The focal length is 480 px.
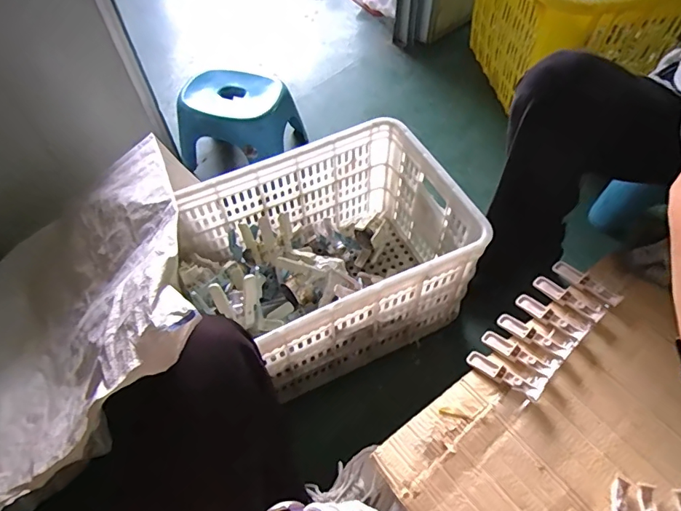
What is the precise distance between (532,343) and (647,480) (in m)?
0.196

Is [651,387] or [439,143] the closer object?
[651,387]

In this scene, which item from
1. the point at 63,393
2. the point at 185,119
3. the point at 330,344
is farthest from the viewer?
the point at 185,119

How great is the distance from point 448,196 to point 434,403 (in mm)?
386

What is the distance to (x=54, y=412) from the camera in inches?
23.75

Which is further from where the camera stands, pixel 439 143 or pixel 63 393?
pixel 439 143

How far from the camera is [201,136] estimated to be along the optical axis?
121.2 cm

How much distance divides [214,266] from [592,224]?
0.868m

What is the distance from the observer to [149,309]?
50.5 cm

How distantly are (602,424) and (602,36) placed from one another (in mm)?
830

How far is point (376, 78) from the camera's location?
146.2cm

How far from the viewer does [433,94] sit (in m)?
1.431

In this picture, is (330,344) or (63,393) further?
(330,344)

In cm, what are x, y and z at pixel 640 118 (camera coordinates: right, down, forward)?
(45.4, -20.8, 73.8)

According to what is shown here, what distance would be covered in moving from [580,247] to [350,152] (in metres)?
0.616

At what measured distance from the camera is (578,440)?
59.4cm

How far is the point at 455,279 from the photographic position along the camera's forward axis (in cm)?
85.7

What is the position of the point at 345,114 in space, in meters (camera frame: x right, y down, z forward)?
(0.014, -0.397, 1.341)

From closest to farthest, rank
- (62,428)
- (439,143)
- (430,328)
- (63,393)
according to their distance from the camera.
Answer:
1. (62,428)
2. (63,393)
3. (430,328)
4. (439,143)

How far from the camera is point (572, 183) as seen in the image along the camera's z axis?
2.562ft

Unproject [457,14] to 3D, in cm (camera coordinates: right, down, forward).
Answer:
(35.4, -73.3, 146.3)

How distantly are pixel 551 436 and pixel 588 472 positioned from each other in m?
0.053

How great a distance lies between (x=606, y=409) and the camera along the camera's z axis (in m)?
0.613
